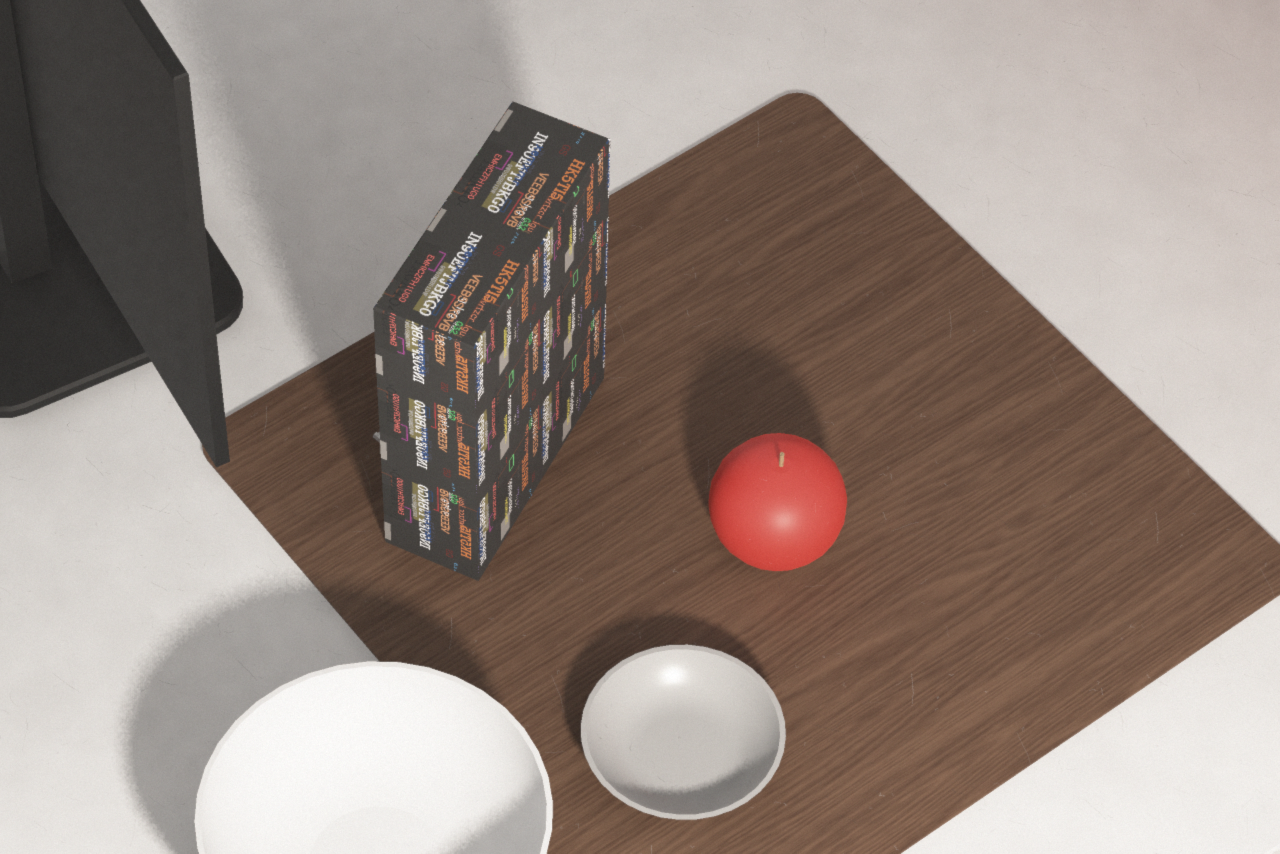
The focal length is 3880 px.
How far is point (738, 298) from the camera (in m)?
2.235
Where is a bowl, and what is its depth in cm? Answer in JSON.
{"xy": [683, 732], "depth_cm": 205.7}
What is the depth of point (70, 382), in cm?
217.8
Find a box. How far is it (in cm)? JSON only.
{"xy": [493, 339], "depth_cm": 197.0}
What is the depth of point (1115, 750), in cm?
206.4
